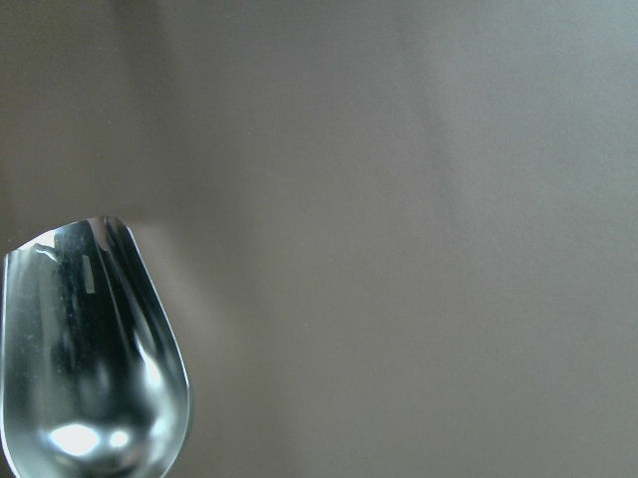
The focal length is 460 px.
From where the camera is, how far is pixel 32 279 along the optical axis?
0.24 m

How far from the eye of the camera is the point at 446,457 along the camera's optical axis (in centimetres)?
26.5

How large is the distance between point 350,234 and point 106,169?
0.14m

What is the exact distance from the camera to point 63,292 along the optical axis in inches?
9.76

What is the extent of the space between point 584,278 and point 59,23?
1.086 feet

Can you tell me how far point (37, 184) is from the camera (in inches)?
10.30

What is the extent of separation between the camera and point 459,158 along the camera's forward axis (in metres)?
0.26

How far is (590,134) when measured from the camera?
25.9 cm

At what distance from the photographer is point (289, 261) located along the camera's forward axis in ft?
0.86

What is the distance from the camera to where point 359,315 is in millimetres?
263

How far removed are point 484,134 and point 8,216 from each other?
27.4 cm

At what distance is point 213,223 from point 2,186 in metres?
0.12

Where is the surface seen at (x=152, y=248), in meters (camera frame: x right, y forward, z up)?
(-0.096, 0.263, -0.006)

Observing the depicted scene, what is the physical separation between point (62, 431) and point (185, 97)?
0.626 ft

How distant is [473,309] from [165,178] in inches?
7.46

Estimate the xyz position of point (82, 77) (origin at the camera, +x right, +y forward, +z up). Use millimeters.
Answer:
(-134, 260, 91)

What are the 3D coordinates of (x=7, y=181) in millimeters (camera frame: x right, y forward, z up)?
(-178, 262, 32)

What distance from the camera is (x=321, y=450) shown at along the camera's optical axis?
0.27 metres
